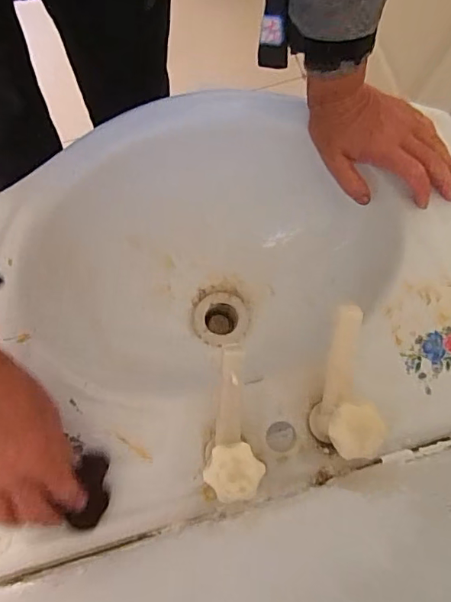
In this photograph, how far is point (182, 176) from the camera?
604mm

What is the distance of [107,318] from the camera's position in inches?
21.28

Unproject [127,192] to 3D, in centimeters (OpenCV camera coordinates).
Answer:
(-11.6, -12.7, 57.4)

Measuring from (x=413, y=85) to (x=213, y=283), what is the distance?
2.270 ft

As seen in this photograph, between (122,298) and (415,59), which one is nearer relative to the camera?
(122,298)

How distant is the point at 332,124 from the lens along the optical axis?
1.617ft

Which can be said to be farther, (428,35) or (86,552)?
(428,35)

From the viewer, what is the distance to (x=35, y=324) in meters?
0.476

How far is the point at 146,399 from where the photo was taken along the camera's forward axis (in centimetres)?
48.0

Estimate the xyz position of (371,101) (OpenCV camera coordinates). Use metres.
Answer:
(0.143, -0.195, 0.496)

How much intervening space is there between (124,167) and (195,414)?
296 mm

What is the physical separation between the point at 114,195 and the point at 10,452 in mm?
316

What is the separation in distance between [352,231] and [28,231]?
34.3 cm

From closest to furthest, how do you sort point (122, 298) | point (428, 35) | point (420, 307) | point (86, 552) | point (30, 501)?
point (30, 501)
point (86, 552)
point (420, 307)
point (122, 298)
point (428, 35)

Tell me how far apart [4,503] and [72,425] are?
0.090 meters

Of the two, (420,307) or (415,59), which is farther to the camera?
(415,59)

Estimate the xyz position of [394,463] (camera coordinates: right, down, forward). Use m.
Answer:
(0.147, 0.142, 0.421)

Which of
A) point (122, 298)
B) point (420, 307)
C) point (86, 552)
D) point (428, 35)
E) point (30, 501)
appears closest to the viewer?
point (30, 501)

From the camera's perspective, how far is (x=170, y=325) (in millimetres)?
578

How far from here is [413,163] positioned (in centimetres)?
48.6

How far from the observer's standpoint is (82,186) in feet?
1.776

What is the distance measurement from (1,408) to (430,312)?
40.3 cm

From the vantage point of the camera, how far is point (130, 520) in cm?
42.1
